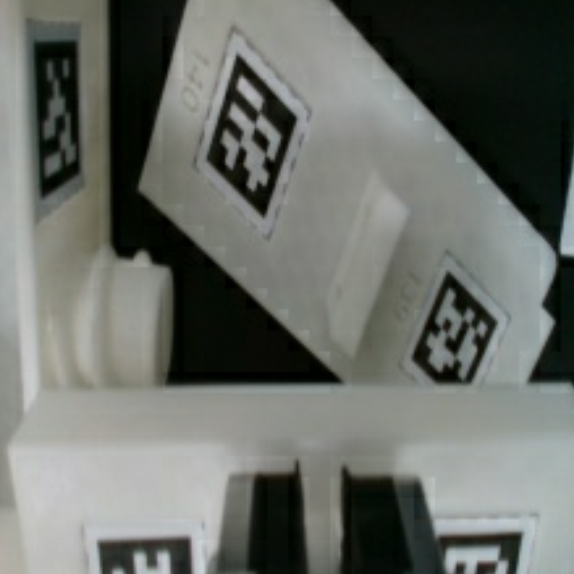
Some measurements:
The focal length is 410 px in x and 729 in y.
Please tell me the depth of pixel (x=559, y=226) as seen from the camera. Report lengths in millimeters. 139
At what distance from the camera does pixel (x=163, y=297) appear? Report lengths in millimeters. 123
What's the range from the camera to pixel (x=449, y=491)? Report lengths in millimeters. 75
What distance is pixel (x=420, y=281) from the camera at? Report lengths in millimeters. 130
What's the distance to pixel (x=111, y=32) from the camera position? Report lengths in millimeters. 130
Say the depth of pixel (x=103, y=509). Report lengths in millimeters. 75
